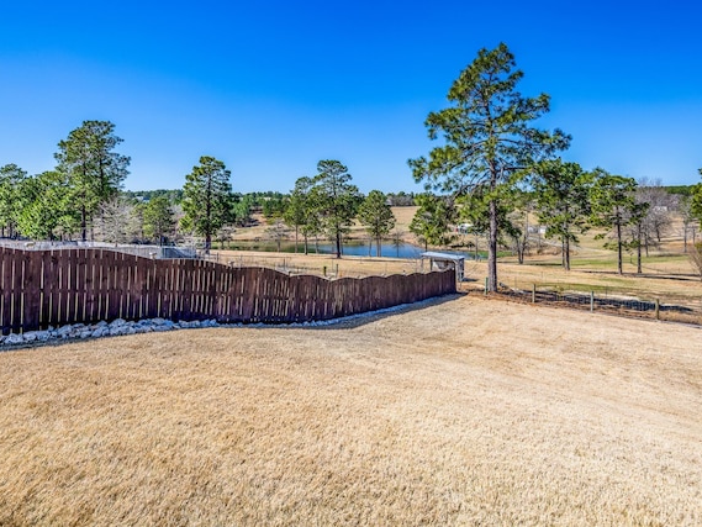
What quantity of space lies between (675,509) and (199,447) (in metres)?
4.32

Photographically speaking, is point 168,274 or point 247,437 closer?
point 247,437

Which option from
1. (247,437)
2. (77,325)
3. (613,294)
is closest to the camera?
(247,437)

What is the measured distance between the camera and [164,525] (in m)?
3.18

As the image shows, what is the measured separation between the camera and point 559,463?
14.4ft

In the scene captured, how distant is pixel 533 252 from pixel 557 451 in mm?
72518

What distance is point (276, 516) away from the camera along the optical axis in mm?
3338

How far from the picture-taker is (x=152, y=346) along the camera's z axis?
7486 mm

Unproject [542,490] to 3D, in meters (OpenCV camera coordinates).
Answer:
(1.72, 2.04, 3.87)

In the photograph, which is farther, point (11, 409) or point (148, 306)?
point (148, 306)

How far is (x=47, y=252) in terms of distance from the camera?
8.10m

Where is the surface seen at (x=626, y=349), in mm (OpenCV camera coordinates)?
(8017, 2519, 12550)

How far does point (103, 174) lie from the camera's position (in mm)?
46480

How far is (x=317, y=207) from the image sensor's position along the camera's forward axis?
2113 inches

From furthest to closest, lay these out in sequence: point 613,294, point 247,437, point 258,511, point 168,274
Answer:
point 613,294 → point 168,274 → point 247,437 → point 258,511

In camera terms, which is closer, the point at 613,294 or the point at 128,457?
the point at 128,457

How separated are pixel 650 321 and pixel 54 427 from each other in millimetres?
19605

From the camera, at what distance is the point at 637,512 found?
366 cm

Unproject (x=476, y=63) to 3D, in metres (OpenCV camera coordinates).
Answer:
(6.24, -9.89, 21.39)

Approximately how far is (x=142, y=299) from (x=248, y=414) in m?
5.74

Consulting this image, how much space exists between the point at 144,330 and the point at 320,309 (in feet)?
19.7

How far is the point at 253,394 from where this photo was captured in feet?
18.3

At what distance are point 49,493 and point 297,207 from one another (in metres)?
57.4
